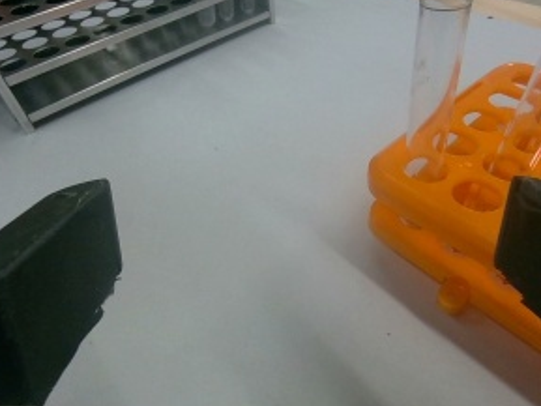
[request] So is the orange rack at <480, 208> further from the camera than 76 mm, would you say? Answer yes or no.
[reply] yes
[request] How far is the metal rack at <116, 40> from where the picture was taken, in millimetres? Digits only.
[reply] 306
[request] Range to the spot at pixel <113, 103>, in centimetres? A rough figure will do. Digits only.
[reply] 32
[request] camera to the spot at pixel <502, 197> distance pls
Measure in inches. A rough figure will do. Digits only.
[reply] 6
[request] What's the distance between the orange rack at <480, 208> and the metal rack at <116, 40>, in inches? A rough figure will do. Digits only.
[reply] 11
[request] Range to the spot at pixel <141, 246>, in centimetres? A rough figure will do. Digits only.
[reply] 22
